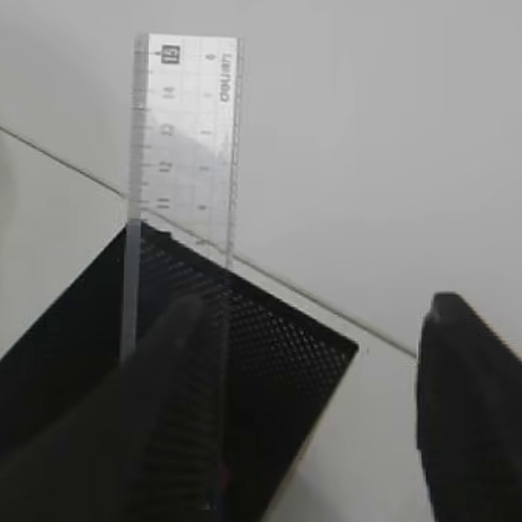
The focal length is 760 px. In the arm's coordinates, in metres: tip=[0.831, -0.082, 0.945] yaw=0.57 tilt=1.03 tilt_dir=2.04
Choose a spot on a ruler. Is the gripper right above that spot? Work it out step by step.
Ruler: pixel (188, 75)
Where the gripper would land: (253, 449)
Error right in the image ≈ -0.024 m
Error up in the image ≈ 0.084 m
Image right, in the arm's axes = (cos(yaw), sin(yaw)) = (cos(0.57), sin(0.57)) = (0.842, 0.540)
Image up, in the arm's axes = (-sin(yaw), cos(yaw)) = (-0.540, 0.842)
Move = error right × image right + error up × image up = -0.024 × (0.842, 0.540) + 0.084 × (-0.540, 0.842) = (-0.066, 0.058) m
Target = tip + move = (0.831, -0.082) + (-0.066, 0.058) = (0.765, -0.024) m
Distance to move = √((-0.066)² + 0.058²) = 0.088 m
Lined up (within 0.02 m)? 0.088 ≥ 0.02, so no
